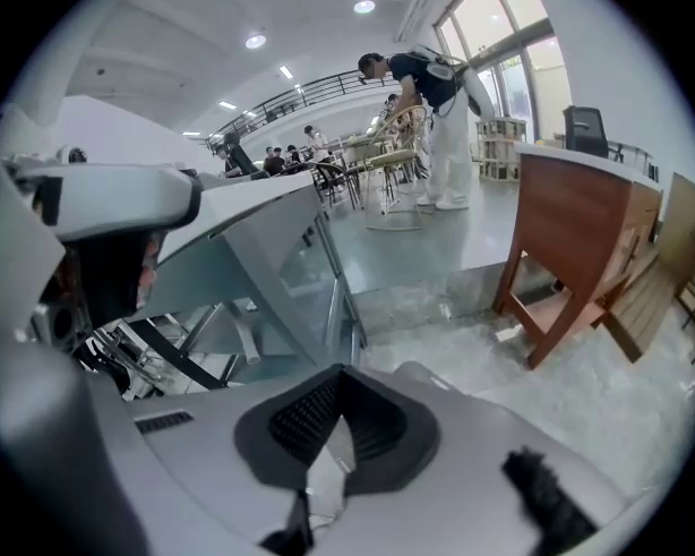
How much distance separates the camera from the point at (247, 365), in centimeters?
67.4
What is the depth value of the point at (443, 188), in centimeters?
122.7
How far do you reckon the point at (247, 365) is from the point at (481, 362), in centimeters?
105.4
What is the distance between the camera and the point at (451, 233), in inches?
35.4
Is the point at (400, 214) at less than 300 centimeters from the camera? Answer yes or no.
yes
